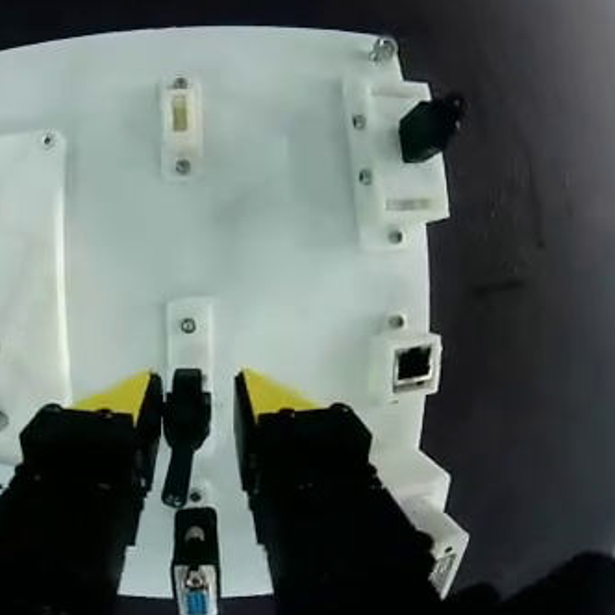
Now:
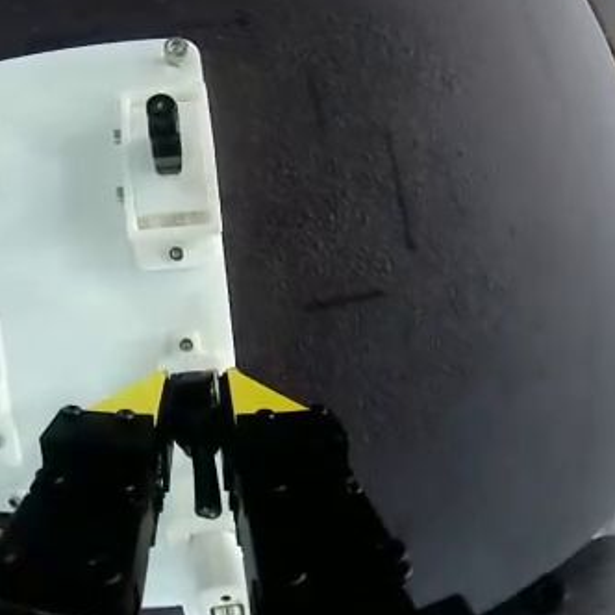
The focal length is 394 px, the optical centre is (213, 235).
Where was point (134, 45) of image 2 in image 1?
[345, 35]
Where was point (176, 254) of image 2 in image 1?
[396, 237]
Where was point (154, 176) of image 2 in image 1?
[398, 163]
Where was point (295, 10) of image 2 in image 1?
[457, 25]
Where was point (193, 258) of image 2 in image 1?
[408, 241]
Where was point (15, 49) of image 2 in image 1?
[208, 18]
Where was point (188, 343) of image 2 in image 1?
[398, 321]
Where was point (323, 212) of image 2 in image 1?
[488, 208]
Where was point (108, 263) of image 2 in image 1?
[333, 243]
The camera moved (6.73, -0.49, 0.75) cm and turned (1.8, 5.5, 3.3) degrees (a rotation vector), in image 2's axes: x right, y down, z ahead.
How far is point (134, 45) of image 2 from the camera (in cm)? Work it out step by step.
Same point in image 1: (345, 35)
Lens distortion: too large to triangulate
Estimated depth ≈ 14.4 cm
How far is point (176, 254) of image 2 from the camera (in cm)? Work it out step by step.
Same point in image 1: (396, 237)
Lens distortion: too large to triangulate
Estimated depth ≈ 13.5 cm
